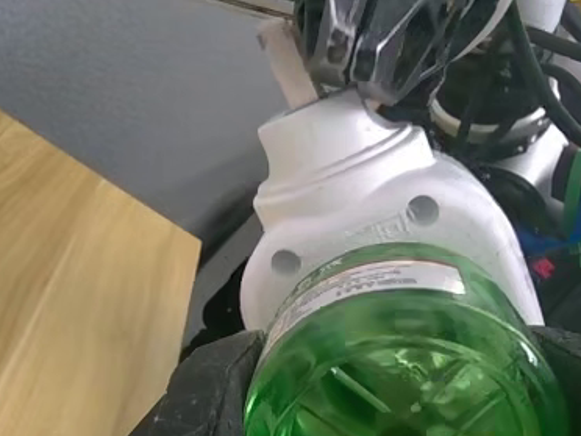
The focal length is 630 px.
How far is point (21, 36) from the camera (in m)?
0.723
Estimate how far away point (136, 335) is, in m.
0.443
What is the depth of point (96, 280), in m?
0.458
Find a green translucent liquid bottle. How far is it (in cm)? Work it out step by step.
Location: (405, 419)
Edge pixels: (247, 410), (564, 410)
Apparent size = 564 - 247 = 317 px
True size: about 4.0 cm
Distance = focal length * true size / apparent size = 630 * 4.0 / 317 = 7.9 cm
